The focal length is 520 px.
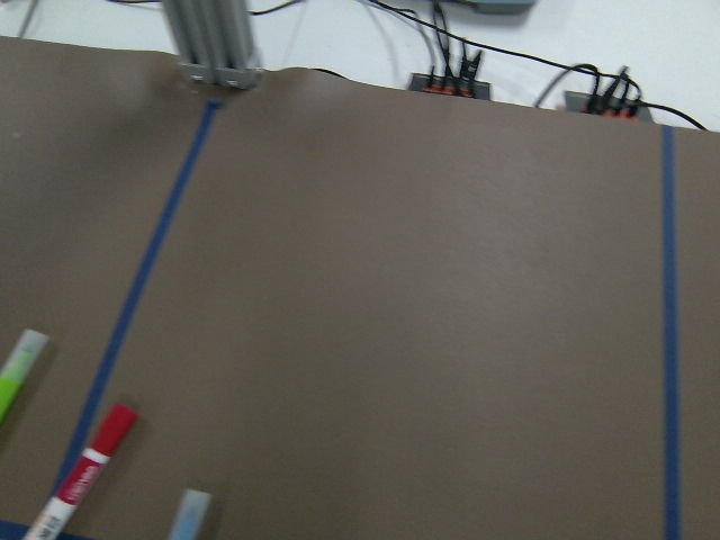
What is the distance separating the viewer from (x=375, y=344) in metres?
0.364

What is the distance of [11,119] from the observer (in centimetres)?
42.3

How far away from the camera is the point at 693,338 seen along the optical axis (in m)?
0.362

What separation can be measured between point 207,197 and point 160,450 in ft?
0.607

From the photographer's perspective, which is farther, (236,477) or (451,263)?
(451,263)

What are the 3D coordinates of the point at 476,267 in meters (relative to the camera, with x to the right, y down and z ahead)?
(0.085, -0.001, 0.380)

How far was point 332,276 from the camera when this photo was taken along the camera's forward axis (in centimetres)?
38.0

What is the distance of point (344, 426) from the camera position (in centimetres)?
34.8

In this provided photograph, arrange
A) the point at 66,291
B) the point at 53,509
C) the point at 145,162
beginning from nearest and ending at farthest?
1. the point at 53,509
2. the point at 66,291
3. the point at 145,162

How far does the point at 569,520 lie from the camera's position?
0.329 m

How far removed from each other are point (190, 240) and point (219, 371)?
0.335ft

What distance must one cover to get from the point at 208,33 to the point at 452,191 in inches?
8.73

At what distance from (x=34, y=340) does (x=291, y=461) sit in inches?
8.00

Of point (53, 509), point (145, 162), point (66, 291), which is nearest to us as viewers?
point (53, 509)

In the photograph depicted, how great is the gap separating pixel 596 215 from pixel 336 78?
0.768ft

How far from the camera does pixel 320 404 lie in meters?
0.352

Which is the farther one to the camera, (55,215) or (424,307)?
(55,215)

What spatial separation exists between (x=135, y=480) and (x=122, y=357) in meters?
0.083

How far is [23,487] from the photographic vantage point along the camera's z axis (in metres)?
0.339

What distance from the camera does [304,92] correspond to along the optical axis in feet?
1.403

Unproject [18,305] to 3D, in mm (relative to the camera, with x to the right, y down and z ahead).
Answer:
(-249, 27, 377)

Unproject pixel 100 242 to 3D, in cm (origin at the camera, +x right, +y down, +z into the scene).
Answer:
(-19.5, -1.9, 39.0)

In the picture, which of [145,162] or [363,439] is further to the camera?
[145,162]
